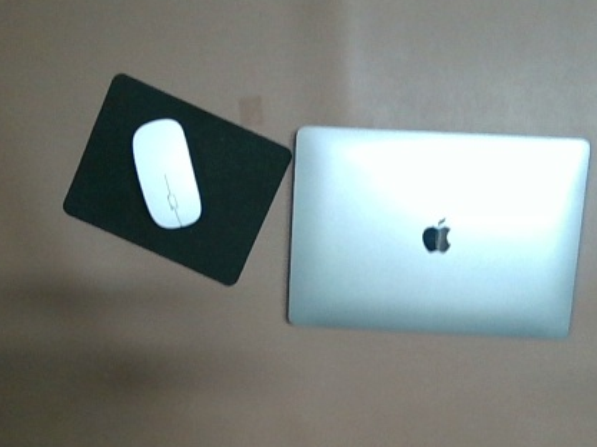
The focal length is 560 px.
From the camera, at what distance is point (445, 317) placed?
59.5 cm

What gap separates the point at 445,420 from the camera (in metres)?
0.60

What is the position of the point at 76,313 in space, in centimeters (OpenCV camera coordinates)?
(-24.8, 10.0, 60.5)

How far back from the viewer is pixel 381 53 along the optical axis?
0.59m

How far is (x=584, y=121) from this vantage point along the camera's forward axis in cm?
58.9

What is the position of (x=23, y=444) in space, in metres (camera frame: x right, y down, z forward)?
(-0.319, 0.256, 0.612)

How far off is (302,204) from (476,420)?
0.31m

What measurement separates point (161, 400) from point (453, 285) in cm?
34.7

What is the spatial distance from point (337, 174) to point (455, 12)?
202 millimetres

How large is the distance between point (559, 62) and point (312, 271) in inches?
13.02

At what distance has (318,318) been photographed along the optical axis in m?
0.60

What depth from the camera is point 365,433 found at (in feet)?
1.99

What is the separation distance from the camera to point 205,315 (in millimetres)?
603

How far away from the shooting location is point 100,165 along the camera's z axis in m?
0.60

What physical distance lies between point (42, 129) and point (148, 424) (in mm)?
345

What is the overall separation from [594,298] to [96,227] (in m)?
0.54

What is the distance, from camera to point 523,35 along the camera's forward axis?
1.924 feet

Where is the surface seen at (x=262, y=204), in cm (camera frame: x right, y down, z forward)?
(-3.8, -2.0, 59.7)
